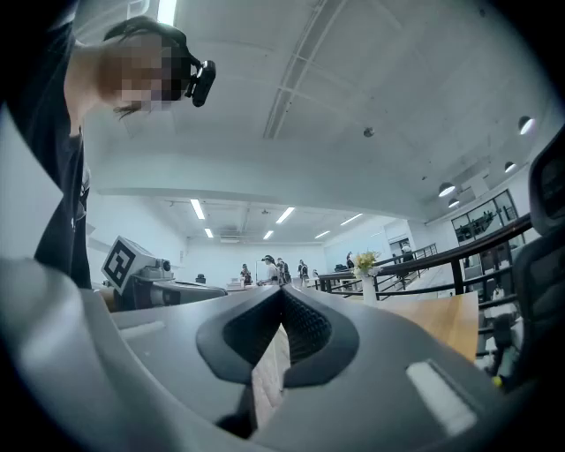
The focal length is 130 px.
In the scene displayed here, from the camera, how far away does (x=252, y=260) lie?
5.50m

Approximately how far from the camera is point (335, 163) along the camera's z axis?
258.0cm

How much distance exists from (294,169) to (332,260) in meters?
4.28

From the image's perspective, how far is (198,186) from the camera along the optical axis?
160.8 centimetres

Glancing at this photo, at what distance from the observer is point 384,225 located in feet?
14.24

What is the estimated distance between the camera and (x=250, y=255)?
5.55 m

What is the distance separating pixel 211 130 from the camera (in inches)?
75.45

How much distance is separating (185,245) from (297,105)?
6167mm

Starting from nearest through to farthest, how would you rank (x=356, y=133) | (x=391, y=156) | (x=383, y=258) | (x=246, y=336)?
(x=246, y=336) → (x=356, y=133) → (x=391, y=156) → (x=383, y=258)

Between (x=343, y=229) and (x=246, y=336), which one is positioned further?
(x=343, y=229)

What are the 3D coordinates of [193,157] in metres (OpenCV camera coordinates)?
(-1.379, -0.985, 1.728)

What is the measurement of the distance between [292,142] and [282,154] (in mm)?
459

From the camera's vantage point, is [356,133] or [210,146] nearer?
[210,146]

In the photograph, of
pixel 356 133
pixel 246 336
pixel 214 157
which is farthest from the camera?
pixel 356 133

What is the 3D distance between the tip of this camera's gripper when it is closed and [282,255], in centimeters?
566.2

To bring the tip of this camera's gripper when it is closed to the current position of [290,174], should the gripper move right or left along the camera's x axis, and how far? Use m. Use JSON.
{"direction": "right", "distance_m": 0.126}

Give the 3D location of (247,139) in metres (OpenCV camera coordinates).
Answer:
(-0.631, -1.457, 2.138)

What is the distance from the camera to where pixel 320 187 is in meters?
2.26

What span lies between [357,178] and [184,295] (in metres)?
3.29

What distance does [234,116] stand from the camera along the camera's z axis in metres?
1.78

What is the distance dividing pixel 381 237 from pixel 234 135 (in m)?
5.53

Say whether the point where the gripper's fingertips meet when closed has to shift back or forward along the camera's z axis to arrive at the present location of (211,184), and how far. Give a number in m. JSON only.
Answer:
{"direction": "forward", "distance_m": 1.575}

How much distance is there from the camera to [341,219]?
16.915 feet

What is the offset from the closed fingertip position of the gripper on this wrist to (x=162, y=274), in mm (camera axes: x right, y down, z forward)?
(-183, 31, 54)

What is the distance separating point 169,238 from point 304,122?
5.38 meters

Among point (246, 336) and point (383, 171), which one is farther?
point (383, 171)

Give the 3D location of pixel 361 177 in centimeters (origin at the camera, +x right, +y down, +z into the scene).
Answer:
(181.3, -101.9, 273.9)
